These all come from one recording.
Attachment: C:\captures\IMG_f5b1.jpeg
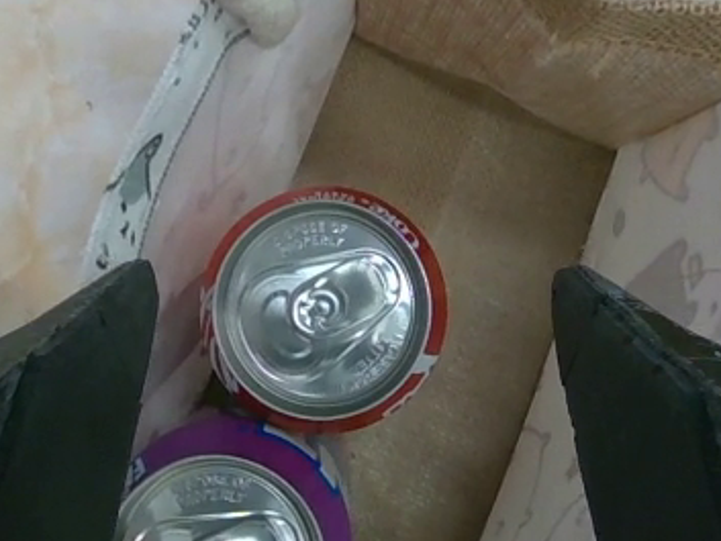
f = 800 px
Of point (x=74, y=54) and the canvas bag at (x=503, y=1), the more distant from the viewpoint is point (x=74, y=54).
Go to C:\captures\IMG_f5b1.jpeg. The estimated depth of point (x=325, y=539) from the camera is 19.8 cm.
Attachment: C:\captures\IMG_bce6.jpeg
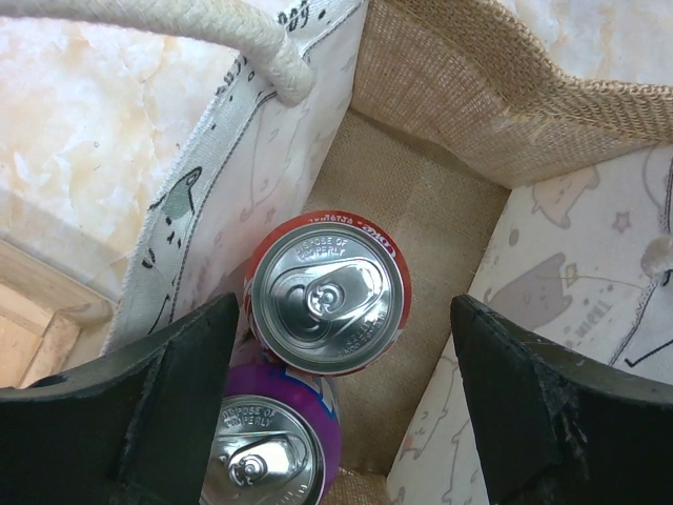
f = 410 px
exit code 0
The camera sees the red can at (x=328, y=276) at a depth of 14.4 cm.
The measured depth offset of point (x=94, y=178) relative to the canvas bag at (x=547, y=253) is 6.7 cm.
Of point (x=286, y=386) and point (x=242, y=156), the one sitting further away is point (x=286, y=386).
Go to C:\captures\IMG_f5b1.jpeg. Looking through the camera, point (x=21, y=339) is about 10.7 cm away.
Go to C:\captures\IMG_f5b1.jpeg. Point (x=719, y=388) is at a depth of 9.1 cm.
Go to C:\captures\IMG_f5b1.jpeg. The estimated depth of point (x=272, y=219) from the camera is 20.0 cm.
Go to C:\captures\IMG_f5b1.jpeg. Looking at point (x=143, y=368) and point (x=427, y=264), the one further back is point (x=427, y=264).
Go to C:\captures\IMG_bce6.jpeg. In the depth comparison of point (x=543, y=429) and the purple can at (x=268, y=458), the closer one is point (x=543, y=429).
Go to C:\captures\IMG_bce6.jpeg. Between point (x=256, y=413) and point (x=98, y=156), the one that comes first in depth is point (x=256, y=413).
